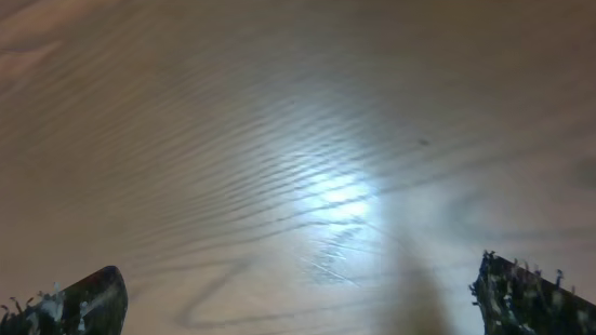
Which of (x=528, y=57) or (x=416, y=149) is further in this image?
(x=416, y=149)

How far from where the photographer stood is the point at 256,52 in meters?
0.188

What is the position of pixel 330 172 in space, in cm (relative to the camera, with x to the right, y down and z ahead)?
(2.0, 0.3, 21.5)

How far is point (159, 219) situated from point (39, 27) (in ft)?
0.455

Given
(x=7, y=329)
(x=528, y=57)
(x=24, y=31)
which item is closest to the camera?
(x=7, y=329)

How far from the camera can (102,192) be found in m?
0.247

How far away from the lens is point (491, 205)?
0.210m

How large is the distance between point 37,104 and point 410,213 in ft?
0.813

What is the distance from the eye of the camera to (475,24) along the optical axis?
0.168 meters

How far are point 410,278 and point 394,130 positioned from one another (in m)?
0.111

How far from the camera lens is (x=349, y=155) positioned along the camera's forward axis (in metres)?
0.208

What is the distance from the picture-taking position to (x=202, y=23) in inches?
7.26

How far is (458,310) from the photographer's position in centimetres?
25.2

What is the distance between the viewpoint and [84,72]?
20.7cm

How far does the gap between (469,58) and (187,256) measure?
0.227 m

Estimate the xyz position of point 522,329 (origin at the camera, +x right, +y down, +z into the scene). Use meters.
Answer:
(0.049, 0.036, 0.077)

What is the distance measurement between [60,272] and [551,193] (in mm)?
370

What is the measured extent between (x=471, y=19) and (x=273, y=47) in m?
0.097

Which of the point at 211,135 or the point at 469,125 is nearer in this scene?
the point at 469,125

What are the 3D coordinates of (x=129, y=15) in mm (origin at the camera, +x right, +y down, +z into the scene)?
(-91, -82, 188)

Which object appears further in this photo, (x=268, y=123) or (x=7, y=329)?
(x=268, y=123)

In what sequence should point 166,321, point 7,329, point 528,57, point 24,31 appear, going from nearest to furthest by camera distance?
point 7,329
point 528,57
point 24,31
point 166,321

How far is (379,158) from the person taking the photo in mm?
206
